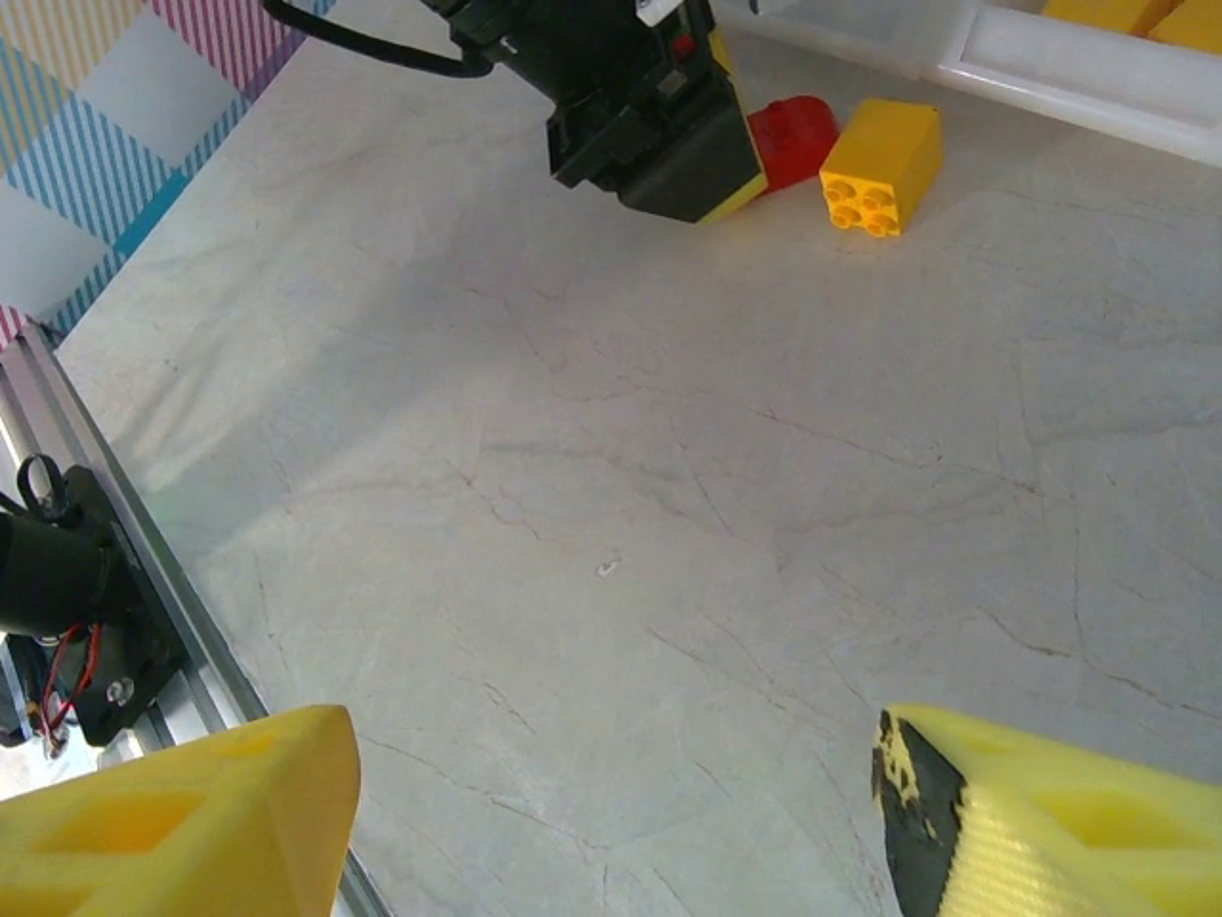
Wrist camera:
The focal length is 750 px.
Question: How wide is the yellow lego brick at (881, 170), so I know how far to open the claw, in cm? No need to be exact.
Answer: Around 4 cm across.

